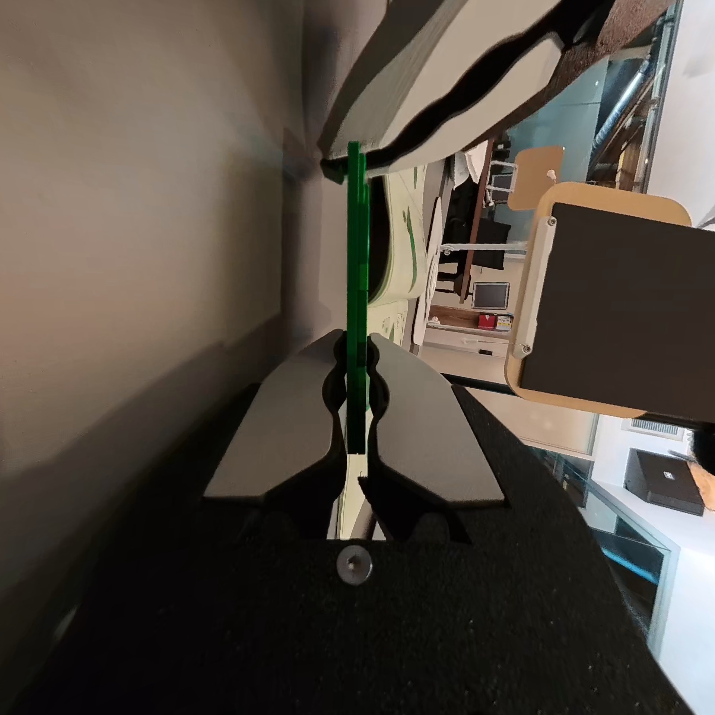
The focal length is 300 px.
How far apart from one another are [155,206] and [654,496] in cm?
411.3

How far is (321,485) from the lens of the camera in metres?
0.069

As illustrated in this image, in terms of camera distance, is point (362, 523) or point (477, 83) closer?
point (477, 83)

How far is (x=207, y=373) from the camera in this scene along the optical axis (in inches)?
3.28

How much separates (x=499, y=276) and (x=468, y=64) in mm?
4097

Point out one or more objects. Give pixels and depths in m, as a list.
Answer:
- red box (488, 321): 2.362 m
- black box (665, 483): 2.826 m

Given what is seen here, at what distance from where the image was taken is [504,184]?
180.7 centimetres

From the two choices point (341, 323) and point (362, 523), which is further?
point (362, 523)

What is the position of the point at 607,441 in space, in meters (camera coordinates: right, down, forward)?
(2.710, 0.914, 3.250)

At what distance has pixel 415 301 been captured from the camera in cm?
43.6

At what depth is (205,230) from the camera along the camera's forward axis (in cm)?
7.5

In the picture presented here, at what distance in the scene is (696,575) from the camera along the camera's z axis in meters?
2.007

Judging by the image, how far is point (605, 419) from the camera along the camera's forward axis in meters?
3.243

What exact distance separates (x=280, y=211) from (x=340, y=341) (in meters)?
0.050

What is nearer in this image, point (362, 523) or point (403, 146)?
point (403, 146)

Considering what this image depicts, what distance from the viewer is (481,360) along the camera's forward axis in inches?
145.77

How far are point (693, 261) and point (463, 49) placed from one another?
0.607 m

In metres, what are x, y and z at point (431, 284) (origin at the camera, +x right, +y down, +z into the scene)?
(0.123, -0.123, 0.503)
